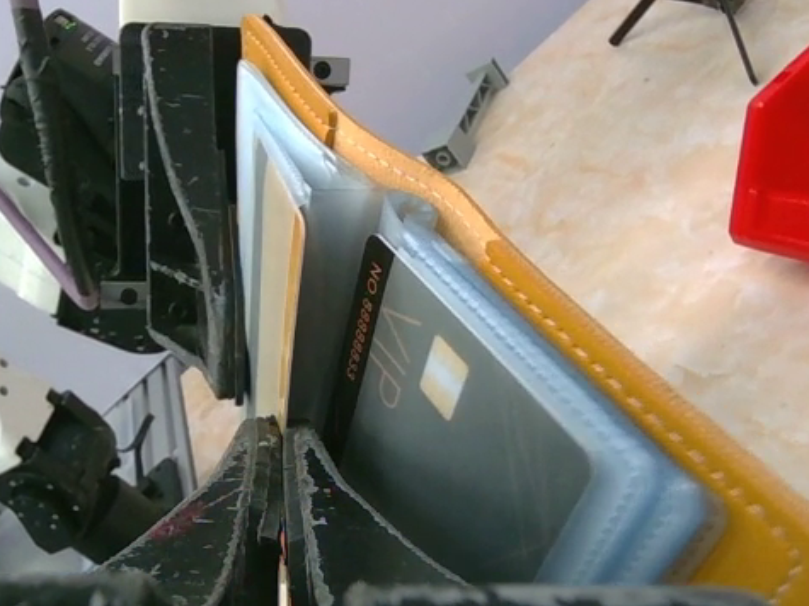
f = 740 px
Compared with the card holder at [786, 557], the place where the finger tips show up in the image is higher.
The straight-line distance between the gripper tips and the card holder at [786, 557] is 3.8 inches.
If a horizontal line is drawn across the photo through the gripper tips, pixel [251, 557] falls below it.
